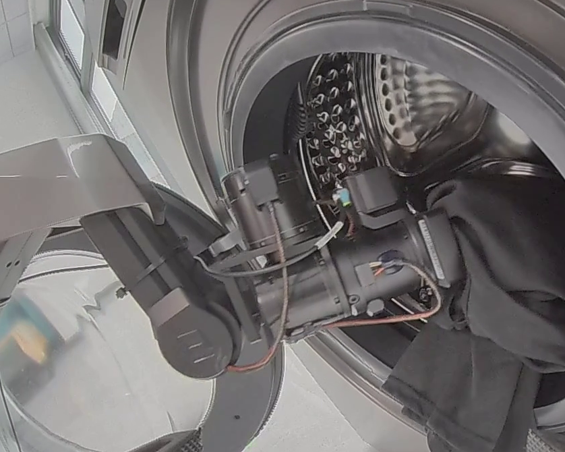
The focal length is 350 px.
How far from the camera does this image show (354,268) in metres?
0.212

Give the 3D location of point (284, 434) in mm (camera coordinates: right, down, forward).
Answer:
(-10, 482, 736)

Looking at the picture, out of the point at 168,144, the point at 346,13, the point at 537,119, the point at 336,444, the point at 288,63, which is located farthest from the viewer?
the point at 336,444

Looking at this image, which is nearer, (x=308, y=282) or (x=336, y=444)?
(x=308, y=282)

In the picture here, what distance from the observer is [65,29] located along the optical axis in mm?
2674

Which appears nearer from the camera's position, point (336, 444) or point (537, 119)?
point (537, 119)

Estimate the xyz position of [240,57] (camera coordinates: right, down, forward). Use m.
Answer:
(-0.029, -0.105, 0.213)

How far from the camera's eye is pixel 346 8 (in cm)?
13.3

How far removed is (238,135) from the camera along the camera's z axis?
0.256 meters

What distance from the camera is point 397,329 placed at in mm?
346

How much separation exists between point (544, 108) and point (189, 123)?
0.292 metres

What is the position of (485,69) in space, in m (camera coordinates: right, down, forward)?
(0.067, -0.056, 0.102)

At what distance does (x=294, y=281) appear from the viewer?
21.9 cm

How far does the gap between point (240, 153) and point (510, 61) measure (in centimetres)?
20.6

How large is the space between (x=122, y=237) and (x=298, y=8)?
16.4 centimetres

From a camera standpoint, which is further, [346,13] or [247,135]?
[247,135]

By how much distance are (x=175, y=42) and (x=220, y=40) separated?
5.8cm

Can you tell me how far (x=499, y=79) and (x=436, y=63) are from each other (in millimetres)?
24

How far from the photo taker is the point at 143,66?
32.0 cm

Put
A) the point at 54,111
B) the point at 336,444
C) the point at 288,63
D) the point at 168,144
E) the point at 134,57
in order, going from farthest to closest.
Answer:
the point at 54,111 > the point at 336,444 > the point at 168,144 > the point at 134,57 > the point at 288,63

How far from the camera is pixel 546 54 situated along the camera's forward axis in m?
0.085

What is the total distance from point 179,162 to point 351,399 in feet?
1.268

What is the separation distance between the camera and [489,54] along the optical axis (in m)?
0.098
